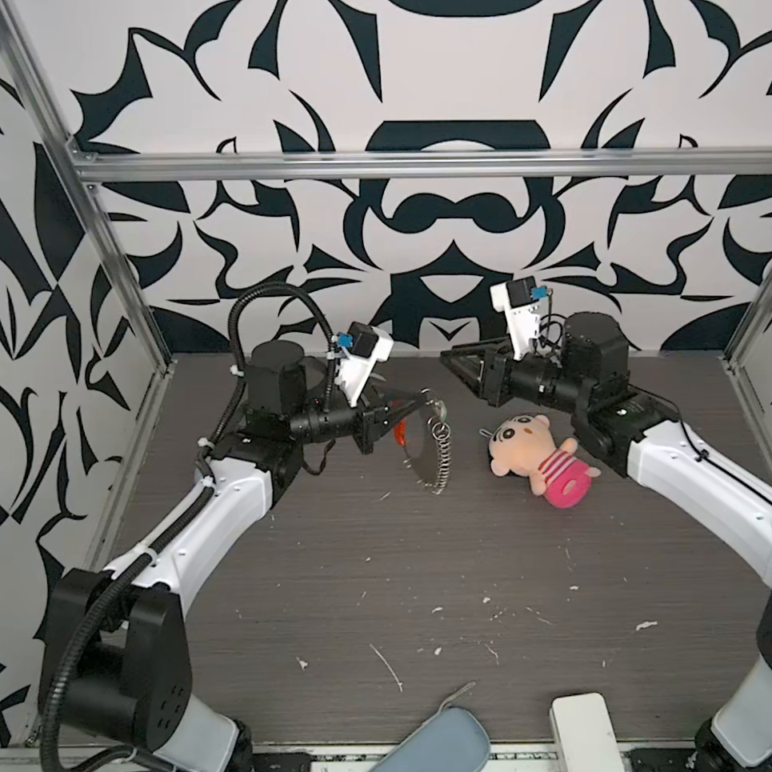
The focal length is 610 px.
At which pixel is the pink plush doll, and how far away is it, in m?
(522, 445), 1.004 m
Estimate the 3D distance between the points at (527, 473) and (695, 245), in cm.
52.8
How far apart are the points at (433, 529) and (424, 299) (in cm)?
45.5
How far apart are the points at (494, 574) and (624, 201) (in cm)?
66.2
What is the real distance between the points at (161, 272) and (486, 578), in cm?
81.2
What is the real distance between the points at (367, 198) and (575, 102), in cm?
35.9
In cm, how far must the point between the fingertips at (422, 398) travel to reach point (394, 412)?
4.1
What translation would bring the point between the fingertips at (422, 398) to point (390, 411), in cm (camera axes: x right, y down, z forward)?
-4.2, 1.8, -0.5
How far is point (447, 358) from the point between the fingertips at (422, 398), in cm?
6.1
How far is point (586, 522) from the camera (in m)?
0.996
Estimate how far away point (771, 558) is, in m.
0.488
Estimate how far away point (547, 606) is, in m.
0.922
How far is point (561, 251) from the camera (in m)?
1.123
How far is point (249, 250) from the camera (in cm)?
110.1
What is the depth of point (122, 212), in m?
1.041
